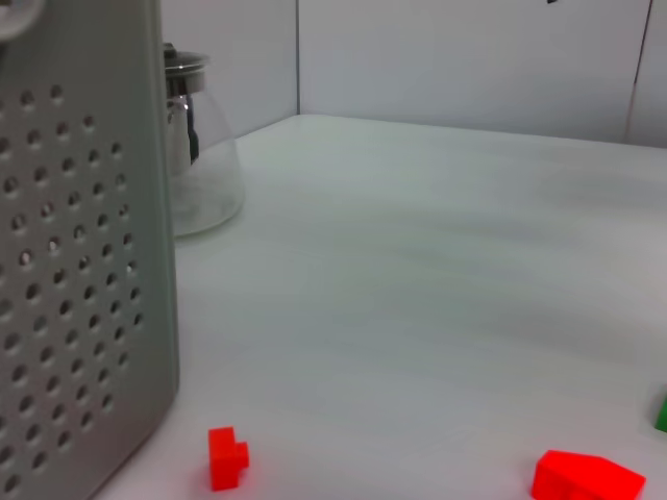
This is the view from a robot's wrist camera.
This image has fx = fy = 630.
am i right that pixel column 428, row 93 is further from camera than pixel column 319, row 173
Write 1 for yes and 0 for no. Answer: 1
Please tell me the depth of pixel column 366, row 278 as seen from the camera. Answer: 391 mm
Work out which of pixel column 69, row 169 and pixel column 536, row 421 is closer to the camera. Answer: pixel column 69, row 169
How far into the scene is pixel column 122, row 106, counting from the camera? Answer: 199 mm
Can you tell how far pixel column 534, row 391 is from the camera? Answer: 287 mm
